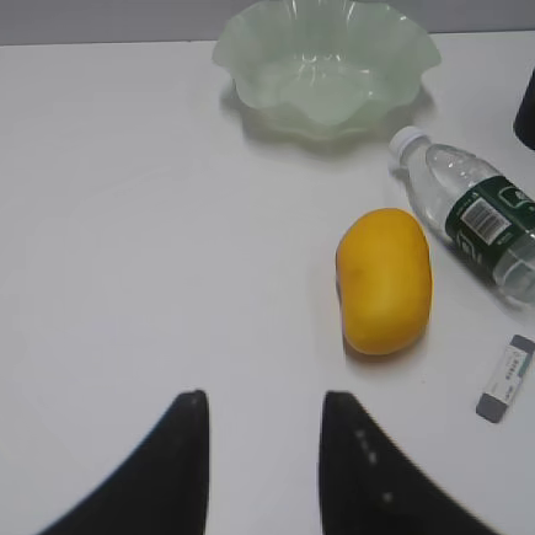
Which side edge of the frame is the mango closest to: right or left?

right

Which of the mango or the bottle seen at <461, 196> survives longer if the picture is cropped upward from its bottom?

the bottle

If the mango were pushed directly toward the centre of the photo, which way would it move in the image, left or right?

left

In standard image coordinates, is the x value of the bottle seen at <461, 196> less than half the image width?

no

